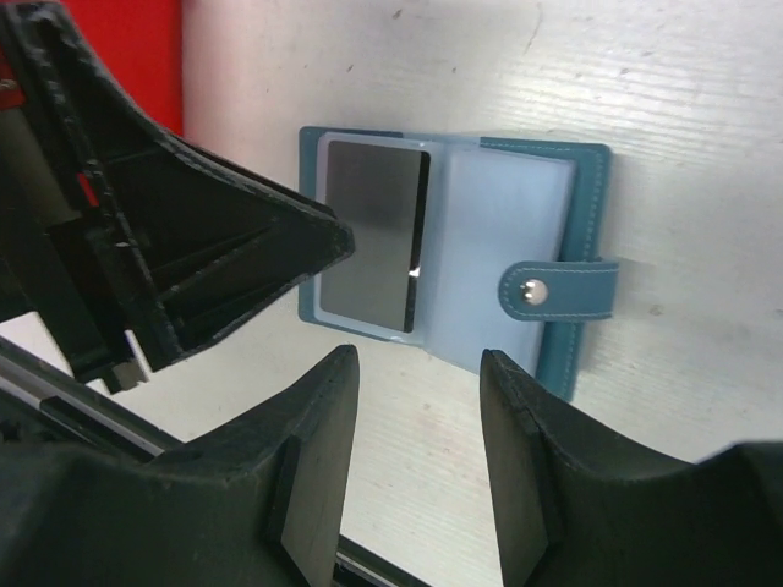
How far in front of the tool tip does the blue card holder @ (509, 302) sit along the gripper's pointing direction, ignoring sideways offset? Roughly is fine.
Answer:
0.04 m
What left-right shift would put the TCP in line with the blue card holder? Roughly is fine.
Answer:
Right: 0.03 m
